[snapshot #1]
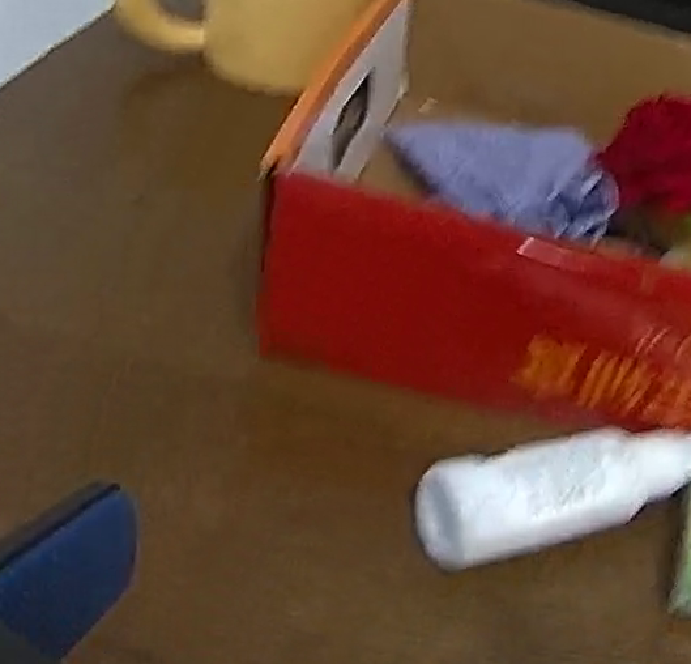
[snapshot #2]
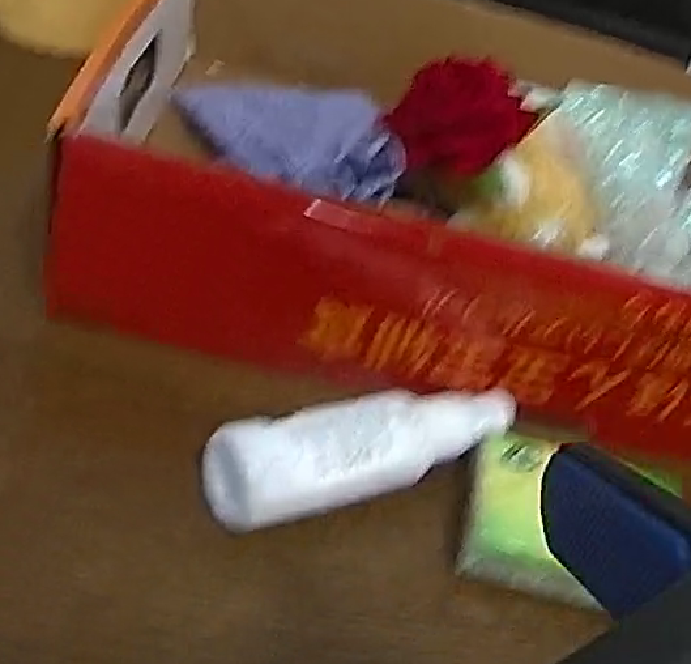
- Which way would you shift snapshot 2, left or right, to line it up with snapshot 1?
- right
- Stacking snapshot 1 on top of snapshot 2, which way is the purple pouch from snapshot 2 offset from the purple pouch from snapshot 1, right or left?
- left
